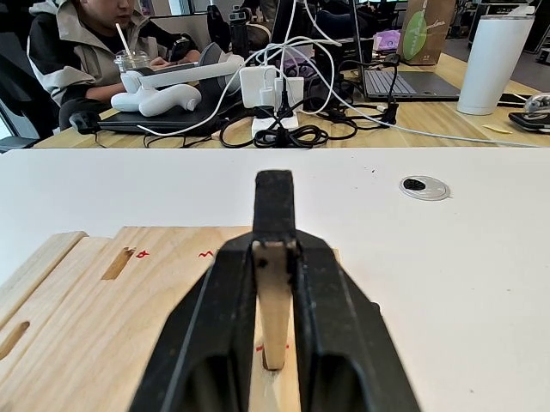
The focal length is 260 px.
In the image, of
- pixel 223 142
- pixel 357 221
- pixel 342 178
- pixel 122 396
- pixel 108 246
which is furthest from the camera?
pixel 223 142

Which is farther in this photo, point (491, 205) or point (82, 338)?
point (491, 205)

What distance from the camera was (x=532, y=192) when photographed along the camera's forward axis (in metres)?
0.309

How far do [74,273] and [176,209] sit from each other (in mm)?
129

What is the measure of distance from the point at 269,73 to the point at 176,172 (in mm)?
295

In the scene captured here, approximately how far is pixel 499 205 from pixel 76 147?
2.325ft

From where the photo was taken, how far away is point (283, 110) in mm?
522

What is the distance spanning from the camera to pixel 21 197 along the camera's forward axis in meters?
0.369

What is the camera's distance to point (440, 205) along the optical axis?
30.2cm

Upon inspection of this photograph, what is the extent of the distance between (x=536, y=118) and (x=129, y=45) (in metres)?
1.264

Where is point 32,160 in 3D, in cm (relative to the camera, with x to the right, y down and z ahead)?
(-43.9, -11.2, 47.0)

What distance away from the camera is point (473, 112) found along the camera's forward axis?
54.9 centimetres

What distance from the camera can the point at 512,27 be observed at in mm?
442

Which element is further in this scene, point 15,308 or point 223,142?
point 223,142

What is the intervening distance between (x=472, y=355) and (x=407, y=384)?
17.4cm

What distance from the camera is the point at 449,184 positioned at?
33.4 cm

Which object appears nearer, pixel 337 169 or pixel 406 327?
pixel 406 327

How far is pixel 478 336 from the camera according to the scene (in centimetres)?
18.2

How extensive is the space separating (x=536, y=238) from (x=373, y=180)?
0.173 m

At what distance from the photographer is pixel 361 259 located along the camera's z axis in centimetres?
24.4

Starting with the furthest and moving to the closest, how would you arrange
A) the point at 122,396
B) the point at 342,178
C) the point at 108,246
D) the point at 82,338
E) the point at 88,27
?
the point at 88,27, the point at 342,178, the point at 108,246, the point at 82,338, the point at 122,396

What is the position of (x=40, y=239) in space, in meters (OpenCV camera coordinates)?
(-0.263, 0.021, 0.293)

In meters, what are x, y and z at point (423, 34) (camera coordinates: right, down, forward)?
(0.559, -0.703, 0.979)
